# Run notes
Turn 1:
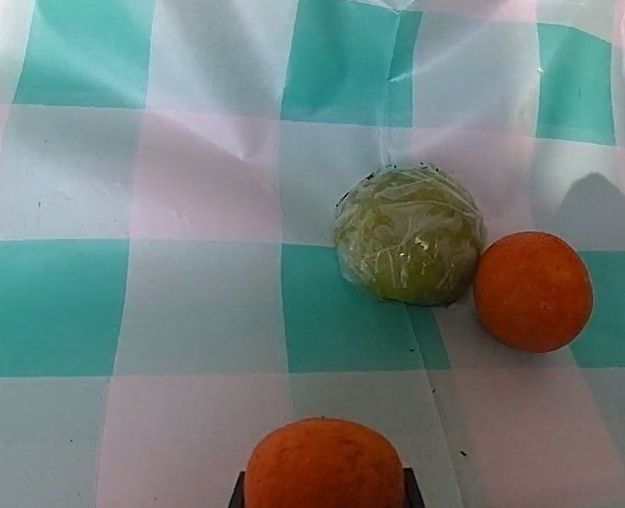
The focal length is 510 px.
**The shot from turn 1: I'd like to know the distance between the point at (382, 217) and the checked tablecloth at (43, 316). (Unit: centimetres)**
12.4

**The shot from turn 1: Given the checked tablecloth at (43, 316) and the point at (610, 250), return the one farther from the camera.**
point at (610, 250)

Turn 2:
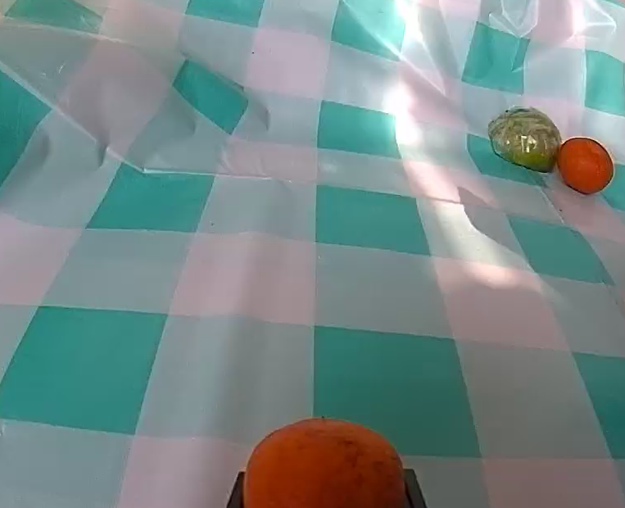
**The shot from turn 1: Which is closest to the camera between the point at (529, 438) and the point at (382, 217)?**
point at (529, 438)

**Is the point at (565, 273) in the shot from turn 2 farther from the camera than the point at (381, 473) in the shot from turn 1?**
yes

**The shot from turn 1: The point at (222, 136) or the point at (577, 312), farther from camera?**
point at (222, 136)

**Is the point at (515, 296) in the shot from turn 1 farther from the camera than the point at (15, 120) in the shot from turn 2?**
no

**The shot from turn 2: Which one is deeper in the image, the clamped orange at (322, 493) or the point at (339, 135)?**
point at (339, 135)

